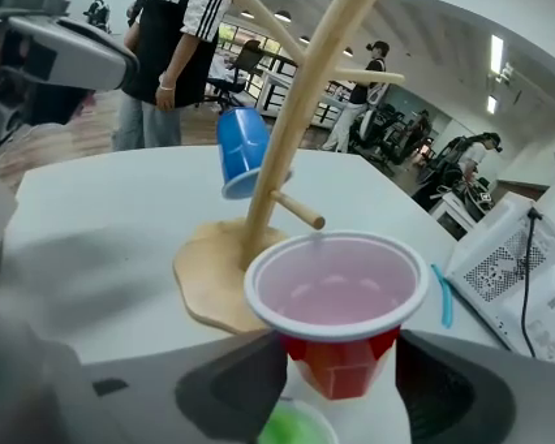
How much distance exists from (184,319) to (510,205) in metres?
0.588

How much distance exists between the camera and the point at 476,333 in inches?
8.91

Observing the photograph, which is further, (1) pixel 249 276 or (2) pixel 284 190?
(2) pixel 284 190

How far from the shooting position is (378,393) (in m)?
0.153

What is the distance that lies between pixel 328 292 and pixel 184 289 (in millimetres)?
154

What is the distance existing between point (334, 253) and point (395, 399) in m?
0.212

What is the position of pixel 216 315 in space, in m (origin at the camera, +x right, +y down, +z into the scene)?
(-0.062, 0.089, 0.185)

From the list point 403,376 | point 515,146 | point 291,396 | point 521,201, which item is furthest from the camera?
point 515,146

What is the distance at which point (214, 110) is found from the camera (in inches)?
112.65

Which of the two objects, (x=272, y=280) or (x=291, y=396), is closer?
(x=272, y=280)

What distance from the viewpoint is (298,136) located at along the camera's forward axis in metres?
0.130

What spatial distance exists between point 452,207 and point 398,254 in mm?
1285

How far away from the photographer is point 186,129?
7.212ft

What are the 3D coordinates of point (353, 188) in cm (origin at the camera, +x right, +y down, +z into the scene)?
(20.8, -9.8, 51.3)

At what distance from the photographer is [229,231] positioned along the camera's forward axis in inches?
10.46

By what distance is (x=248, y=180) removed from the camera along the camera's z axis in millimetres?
175

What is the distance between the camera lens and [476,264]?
0.248 metres

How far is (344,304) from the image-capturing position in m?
0.105

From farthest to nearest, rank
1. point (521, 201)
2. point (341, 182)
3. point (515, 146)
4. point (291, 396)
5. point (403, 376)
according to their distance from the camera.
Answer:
1. point (515, 146)
2. point (341, 182)
3. point (521, 201)
4. point (291, 396)
5. point (403, 376)

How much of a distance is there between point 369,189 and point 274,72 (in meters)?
3.063

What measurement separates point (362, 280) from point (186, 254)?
0.194 meters

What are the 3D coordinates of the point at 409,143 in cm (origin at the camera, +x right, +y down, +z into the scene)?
(240.0, -155.5, 300.5)

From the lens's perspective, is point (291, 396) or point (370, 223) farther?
point (370, 223)
